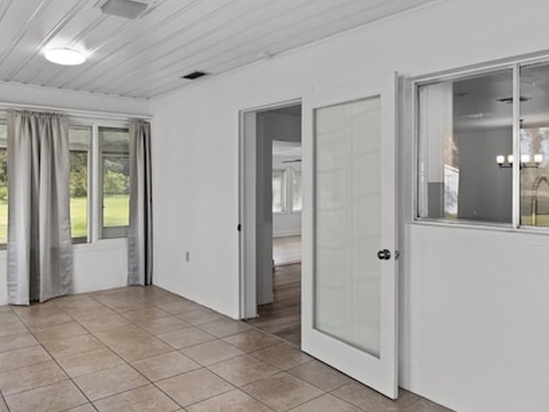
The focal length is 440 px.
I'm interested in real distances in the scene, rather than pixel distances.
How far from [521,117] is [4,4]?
3350mm

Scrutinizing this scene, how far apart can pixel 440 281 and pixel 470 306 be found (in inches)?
9.1

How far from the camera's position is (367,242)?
131 inches

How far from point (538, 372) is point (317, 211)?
182cm

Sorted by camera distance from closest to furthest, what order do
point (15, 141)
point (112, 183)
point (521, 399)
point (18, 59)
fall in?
point (521, 399) < point (18, 59) < point (15, 141) < point (112, 183)

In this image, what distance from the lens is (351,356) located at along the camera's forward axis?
3.36 meters

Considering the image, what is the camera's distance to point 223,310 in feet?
15.9

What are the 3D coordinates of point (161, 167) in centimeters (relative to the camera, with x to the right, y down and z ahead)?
(-155, -54, 594)

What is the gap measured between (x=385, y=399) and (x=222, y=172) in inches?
109

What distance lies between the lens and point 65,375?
331 cm

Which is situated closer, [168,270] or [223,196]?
[223,196]

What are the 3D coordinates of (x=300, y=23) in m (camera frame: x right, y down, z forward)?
(0.18, -1.36, 3.24)

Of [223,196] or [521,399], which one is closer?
[521,399]

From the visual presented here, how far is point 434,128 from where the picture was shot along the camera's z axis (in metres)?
3.12

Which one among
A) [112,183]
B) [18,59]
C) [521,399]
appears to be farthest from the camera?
[112,183]

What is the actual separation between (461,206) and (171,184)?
3.81 m

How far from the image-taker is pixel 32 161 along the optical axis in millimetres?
5118

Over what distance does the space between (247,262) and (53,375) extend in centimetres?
209

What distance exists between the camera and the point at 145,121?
239 inches

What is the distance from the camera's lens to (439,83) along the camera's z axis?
120 inches

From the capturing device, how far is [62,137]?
17.5 feet

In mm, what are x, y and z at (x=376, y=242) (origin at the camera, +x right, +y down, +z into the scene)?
(735, 260, 3265)

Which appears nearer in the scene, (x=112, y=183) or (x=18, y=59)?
(x=18, y=59)
